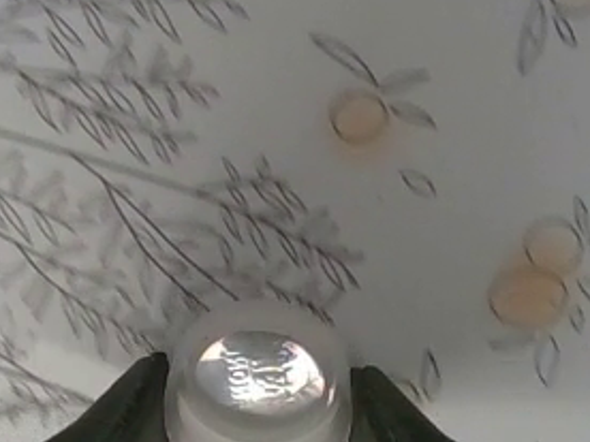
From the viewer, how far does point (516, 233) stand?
0.139 m

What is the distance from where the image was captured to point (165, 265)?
5.58 inches

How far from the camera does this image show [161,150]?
0.134m

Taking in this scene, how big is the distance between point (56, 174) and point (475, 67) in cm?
6.8

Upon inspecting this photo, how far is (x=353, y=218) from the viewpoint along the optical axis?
0.453ft

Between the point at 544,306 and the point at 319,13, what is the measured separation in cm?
6.2

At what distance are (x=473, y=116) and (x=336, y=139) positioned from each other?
21mm

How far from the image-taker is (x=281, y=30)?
127 mm

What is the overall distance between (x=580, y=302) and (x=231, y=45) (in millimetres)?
72

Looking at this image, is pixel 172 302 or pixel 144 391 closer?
pixel 144 391

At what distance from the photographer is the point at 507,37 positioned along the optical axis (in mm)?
127

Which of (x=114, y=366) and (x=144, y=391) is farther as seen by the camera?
(x=114, y=366)

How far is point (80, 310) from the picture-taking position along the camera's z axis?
14.5cm

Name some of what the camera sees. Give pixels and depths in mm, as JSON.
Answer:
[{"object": "bottle cap", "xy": [259, 379], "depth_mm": 148}]

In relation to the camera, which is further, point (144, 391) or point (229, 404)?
point (229, 404)

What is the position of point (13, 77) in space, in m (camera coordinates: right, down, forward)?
(-0.044, -0.022, 0.130)

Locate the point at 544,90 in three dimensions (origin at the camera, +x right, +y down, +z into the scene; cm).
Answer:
(3.8, -2.0, 13.0)

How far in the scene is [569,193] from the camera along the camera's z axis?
13.6 centimetres
